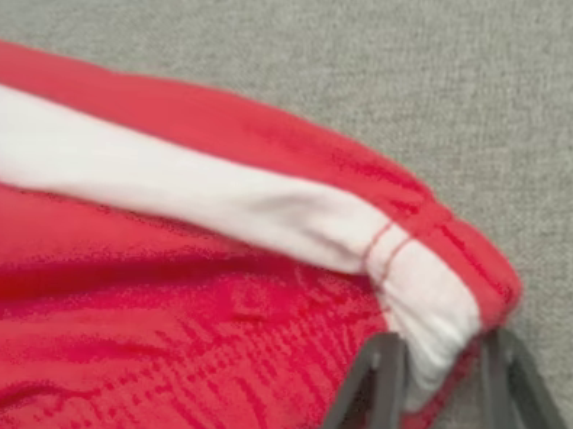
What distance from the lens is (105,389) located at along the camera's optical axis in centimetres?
10.6

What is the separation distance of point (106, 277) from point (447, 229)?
0.187 feet

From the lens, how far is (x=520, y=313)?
0.101 metres

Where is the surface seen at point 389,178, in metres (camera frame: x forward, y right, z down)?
(0.115, 0.017, -0.006)

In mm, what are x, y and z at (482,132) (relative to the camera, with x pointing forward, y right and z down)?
(127, 36, -15)

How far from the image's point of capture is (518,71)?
0.441 feet

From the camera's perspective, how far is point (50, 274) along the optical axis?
0.126m

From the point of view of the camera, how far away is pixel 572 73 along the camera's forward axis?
0.130m

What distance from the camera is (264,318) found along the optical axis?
111mm

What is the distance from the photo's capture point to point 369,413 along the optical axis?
0.083m

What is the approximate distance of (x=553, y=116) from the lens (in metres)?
0.124

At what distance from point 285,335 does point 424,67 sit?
0.220 feet

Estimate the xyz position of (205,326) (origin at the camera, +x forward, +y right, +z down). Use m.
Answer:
(0.113, -0.012, 0.017)

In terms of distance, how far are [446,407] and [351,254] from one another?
27 mm

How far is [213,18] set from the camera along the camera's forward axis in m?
0.182
